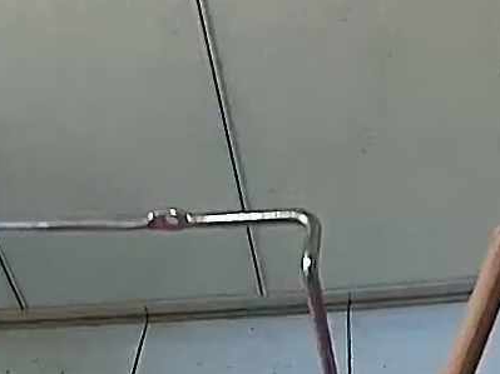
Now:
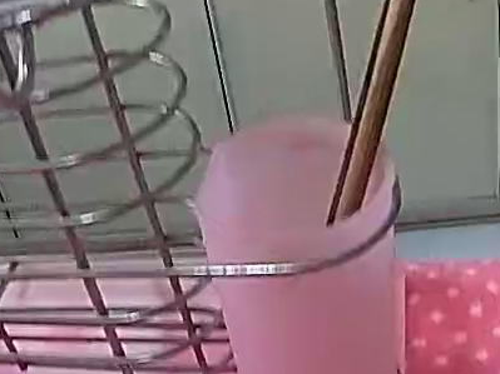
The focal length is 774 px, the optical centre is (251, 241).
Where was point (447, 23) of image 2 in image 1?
[476, 98]
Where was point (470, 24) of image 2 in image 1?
out of view
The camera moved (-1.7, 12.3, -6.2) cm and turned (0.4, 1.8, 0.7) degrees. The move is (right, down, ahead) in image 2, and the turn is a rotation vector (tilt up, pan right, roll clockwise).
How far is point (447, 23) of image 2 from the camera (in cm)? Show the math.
Same point in image 1: (476, 98)
Lens distortion: too large to triangulate
Depth ≈ 100.4 cm
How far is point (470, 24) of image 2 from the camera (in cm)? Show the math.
Same point in image 1: out of view, so can't triangulate
Depth ≈ 100.2 cm
